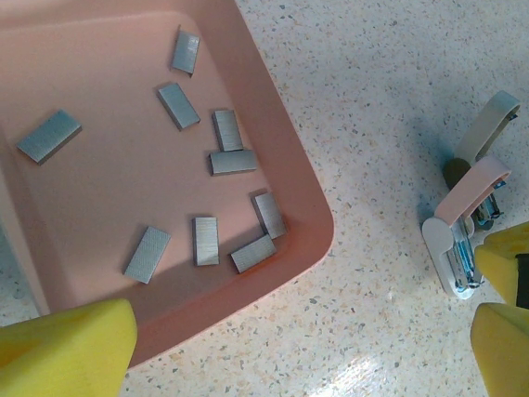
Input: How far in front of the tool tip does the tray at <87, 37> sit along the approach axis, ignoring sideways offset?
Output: Approx. 14.3 cm.
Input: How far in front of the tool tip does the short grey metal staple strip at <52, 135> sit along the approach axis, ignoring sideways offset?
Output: Approx. 9.7 cm.
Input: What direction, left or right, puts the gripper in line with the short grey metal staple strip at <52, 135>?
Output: Left.
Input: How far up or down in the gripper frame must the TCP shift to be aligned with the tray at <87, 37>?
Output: Up by 5.7 cm.
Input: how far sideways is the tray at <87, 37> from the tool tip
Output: Left by 11.9 cm.
